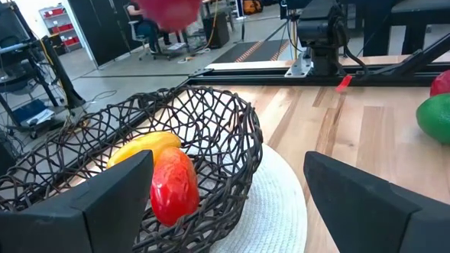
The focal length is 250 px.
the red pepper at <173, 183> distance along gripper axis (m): 0.115
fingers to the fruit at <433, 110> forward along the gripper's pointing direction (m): 0.209
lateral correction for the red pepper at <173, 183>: left
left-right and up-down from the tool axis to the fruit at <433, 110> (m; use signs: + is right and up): +0.285, -0.045
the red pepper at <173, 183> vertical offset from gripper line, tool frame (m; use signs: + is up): -0.092
